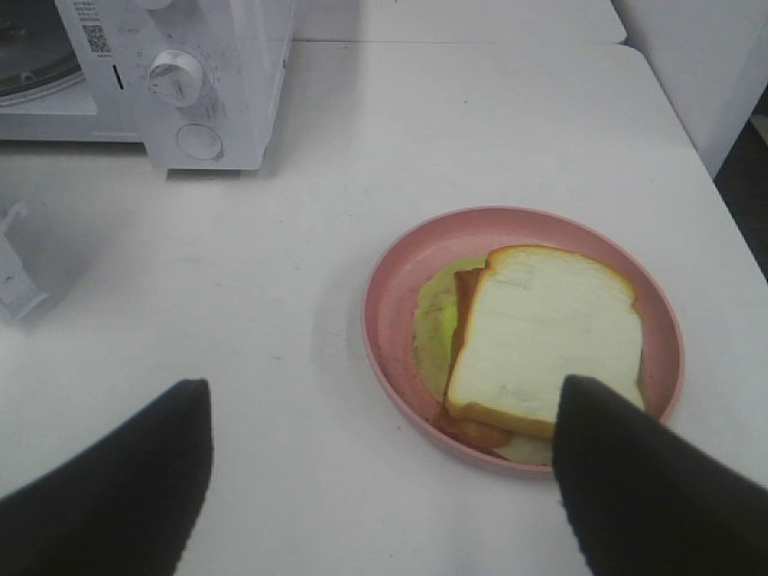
In the gripper's forward direction, the gap from the tips to the pink plate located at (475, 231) measures 34 cm.
Aligning the TCP with the microwave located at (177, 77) requires a shift to the left.
In the gripper's forward direction, the gap from the tips to the microwave measures 35 cm.
Relative to the gripper, the pink plate is on the right.
The straight-line distance between the gripper tips and the round button located at (198, 141) is 42 cm.
